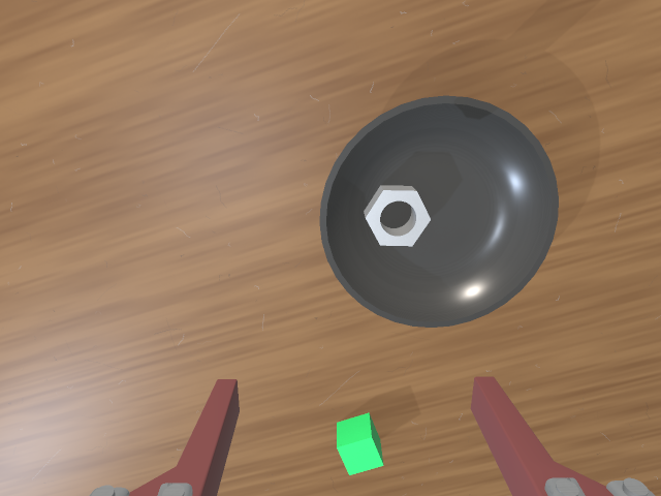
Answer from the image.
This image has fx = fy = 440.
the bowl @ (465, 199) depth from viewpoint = 0.210 m
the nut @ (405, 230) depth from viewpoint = 0.205 m
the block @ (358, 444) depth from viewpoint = 0.235 m
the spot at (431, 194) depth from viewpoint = 0.210 m
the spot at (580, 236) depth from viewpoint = 0.219 m
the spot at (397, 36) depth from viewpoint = 0.193 m
